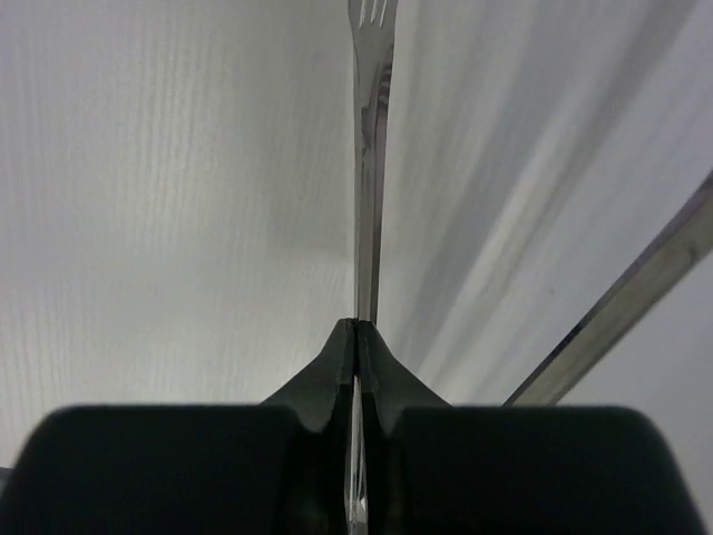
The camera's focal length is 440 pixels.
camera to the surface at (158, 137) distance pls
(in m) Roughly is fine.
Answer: 0.15 metres
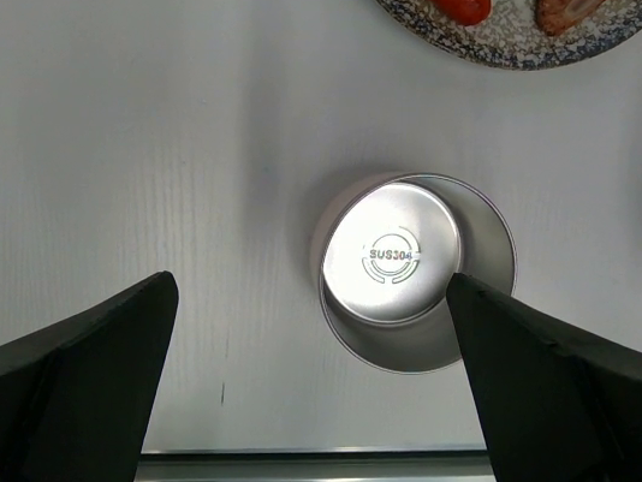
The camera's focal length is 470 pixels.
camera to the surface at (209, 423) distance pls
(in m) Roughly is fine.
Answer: 0.33 metres
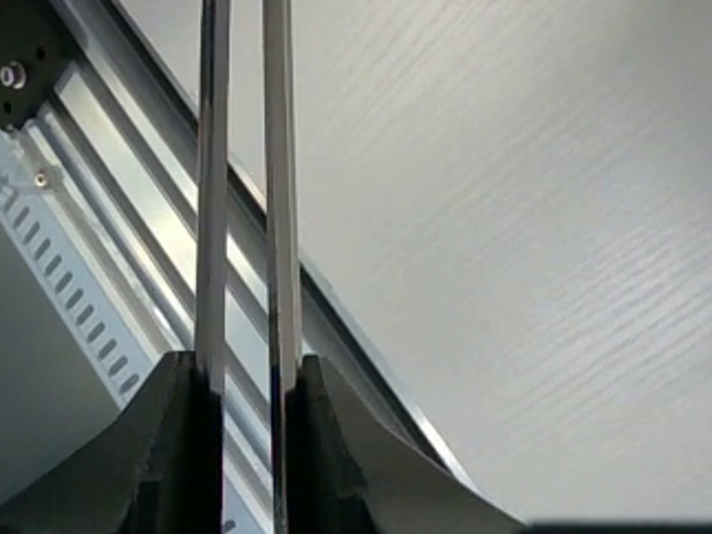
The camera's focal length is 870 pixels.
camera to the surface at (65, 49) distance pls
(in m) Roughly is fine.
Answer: 0.40 metres
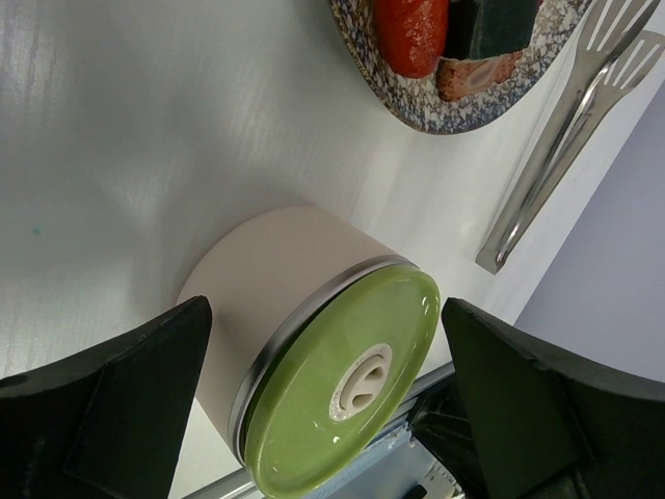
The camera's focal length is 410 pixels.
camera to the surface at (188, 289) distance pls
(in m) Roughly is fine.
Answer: 0.18 metres
